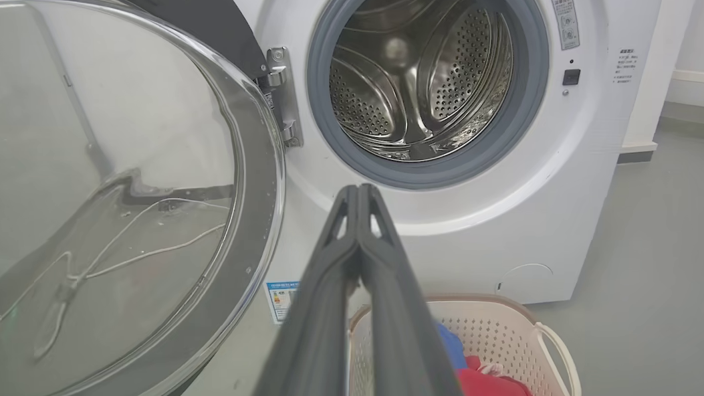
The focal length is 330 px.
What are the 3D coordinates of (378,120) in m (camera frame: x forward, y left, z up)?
(0.822, -0.067, 0.199)

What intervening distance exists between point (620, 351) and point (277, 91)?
29.65 inches

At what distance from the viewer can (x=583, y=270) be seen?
74.6 centimetres

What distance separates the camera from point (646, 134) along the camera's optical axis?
106.5 centimetres

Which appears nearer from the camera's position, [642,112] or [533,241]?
[533,241]

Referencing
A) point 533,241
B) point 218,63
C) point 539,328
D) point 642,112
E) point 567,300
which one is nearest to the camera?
point 218,63

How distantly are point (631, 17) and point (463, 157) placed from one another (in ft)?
0.95

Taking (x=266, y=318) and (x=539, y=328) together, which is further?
(x=266, y=318)

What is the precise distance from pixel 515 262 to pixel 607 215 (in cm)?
53.0

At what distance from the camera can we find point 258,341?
70.0 centimetres

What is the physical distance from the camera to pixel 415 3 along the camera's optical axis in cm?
73.2

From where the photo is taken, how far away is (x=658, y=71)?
96.2cm

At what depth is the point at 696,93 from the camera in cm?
131.8

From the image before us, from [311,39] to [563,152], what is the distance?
1.363 ft

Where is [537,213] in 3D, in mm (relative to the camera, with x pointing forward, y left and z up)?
(536, -314, -27)

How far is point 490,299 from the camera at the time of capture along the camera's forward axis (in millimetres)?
540

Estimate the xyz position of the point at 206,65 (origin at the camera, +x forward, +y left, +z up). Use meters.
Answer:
(0.302, 0.135, 0.123)

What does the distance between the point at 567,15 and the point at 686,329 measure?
25.90 inches

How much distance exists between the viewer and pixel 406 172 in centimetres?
53.5

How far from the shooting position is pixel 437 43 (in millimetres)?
771

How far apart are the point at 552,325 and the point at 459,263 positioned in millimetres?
253

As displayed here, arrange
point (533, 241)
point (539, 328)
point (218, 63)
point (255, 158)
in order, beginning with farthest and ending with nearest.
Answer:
point (533, 241), point (539, 328), point (255, 158), point (218, 63)

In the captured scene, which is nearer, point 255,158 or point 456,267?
point 255,158
